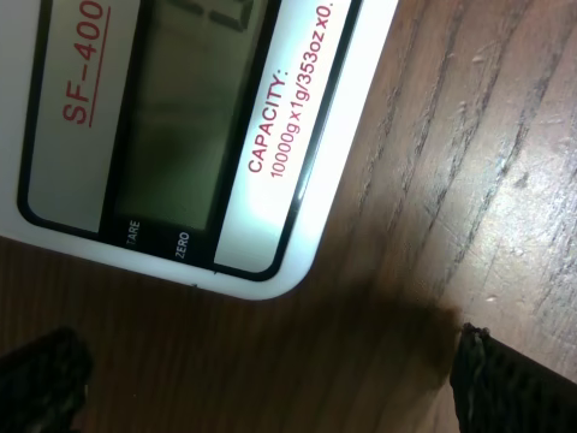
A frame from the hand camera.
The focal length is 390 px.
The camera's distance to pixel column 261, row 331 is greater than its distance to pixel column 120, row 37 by 3 cm.
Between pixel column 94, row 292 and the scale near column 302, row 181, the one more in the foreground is the scale near column 302, row 181.
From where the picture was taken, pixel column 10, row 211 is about 8 cm away.
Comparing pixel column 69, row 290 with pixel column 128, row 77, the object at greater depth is pixel column 69, row 290.
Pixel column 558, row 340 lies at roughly 10 cm from the camera.
